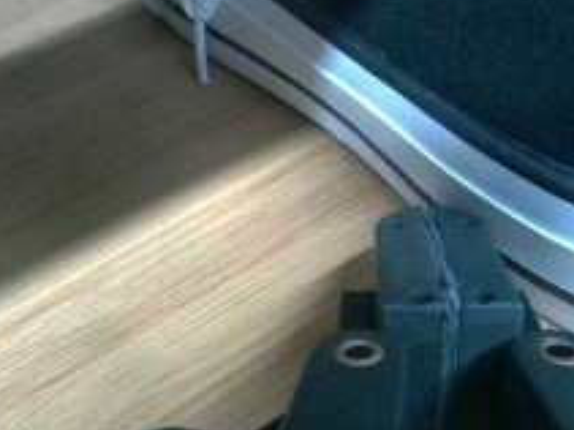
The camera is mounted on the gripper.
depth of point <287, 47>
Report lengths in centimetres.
approximately 12.6 cm
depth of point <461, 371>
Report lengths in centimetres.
approximately 7.4 cm
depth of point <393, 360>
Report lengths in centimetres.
approximately 6.7 cm
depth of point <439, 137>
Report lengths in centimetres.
approximately 10.4 cm
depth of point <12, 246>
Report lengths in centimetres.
approximately 13.8 cm
